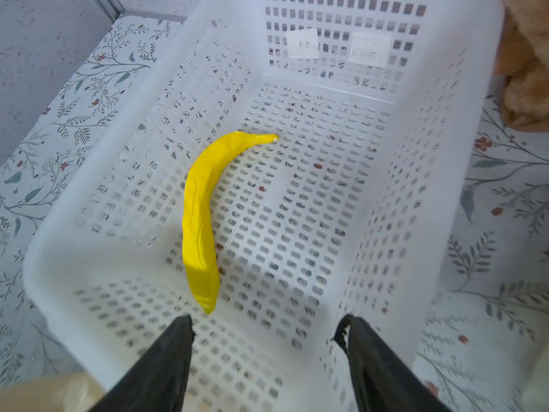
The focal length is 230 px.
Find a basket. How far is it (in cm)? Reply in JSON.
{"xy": [333, 203], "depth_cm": 25.3}
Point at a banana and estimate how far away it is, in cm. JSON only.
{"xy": [198, 251], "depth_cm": 23.2}
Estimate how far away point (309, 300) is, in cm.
22.6
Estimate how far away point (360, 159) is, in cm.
26.4
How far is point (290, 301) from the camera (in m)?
0.23
